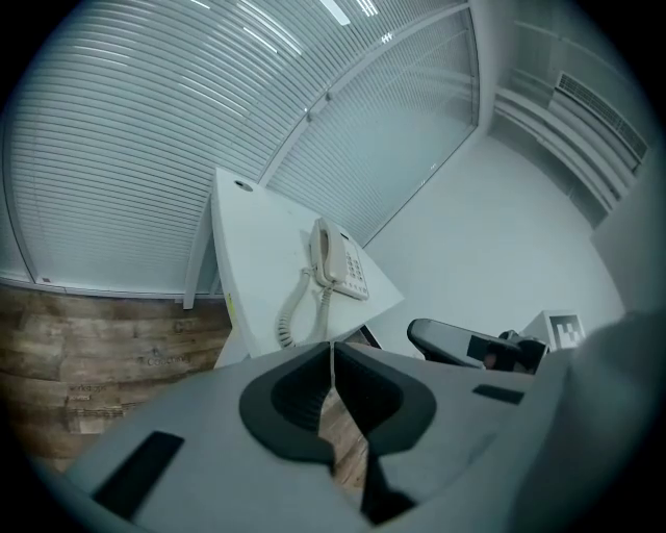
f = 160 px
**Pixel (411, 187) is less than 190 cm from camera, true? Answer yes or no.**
yes

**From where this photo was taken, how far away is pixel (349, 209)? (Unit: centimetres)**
98.1 cm

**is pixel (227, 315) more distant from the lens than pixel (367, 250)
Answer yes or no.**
no

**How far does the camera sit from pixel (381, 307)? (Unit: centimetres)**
45.6 cm

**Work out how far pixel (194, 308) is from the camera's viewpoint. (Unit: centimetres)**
72.3 cm

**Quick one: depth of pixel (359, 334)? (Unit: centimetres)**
160.4 cm

